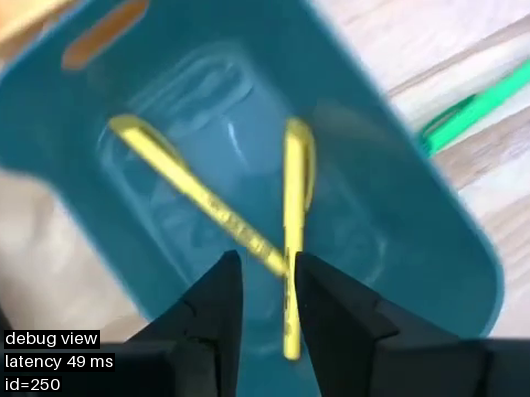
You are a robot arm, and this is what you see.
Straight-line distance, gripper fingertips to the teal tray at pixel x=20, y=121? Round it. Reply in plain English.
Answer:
Around 13cm, I'd say.
